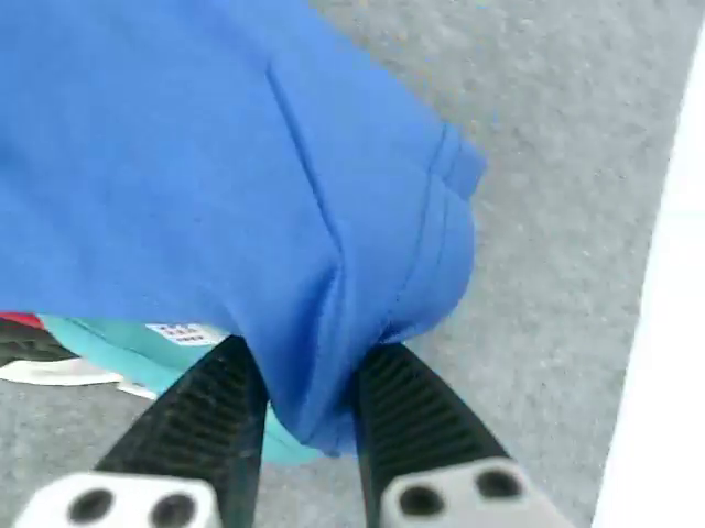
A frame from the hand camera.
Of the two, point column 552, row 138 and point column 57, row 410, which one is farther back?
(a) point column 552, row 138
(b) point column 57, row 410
(a)
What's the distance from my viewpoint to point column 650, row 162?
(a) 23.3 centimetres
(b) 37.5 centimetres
(b)
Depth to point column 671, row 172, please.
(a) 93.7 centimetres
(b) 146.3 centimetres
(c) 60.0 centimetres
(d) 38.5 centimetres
(d)
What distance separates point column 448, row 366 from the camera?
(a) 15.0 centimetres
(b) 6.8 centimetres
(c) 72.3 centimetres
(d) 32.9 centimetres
(d)
